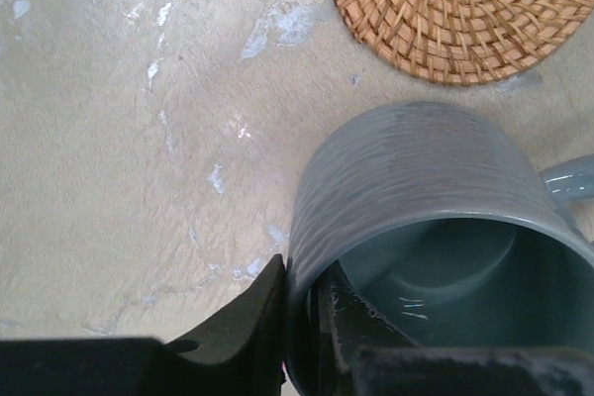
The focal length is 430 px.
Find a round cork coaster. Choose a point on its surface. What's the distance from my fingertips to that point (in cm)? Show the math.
Where the fingertips would meet: at (306, 261), depth ≈ 14.8 cm
Round cork coaster: at (463, 12), depth ≈ 15.8 cm
Forward = object depth − fingertip depth = 15.8 − 14.8 = 1.0 cm
Right of the fingertips ≈ 5.8 cm
Down from the fingertips ≈ -9.1 cm
Total distance = √(forward² + right² + down²) = √(1.0² + 5.8² + (-9.1)²) = 10.8 cm
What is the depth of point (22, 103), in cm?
17.5
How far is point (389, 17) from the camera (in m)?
0.159
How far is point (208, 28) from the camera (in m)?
0.164
